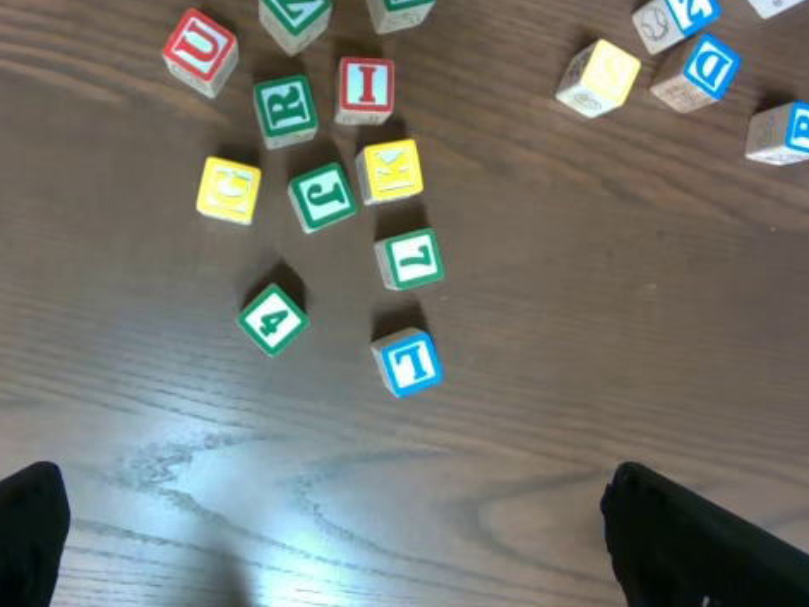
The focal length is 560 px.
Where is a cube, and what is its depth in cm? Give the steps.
Position in the image: (791, 127)
Edges: (784, 163), (796, 101)
Size in pixels = sqrt((796 - 784)^2 + (163 - 101)^2) = 63 px
Real size: about 3.8 cm
Distance = focal length * real size / size in pixels = 560 * 3.8 / 63 = 33.8 cm
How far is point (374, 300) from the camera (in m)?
0.347
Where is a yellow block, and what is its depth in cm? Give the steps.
Position in the image: (227, 192)
Edges: (222, 217), (236, 162)
Size in pixels = sqrt((236 - 222)^2 + (217 - 162)^2) = 57 px
Real size: about 3.1 cm
Distance = focal length * real size / size in pixels = 560 * 3.1 / 57 = 30.5 cm
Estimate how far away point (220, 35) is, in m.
0.298
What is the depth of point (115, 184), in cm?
32.5
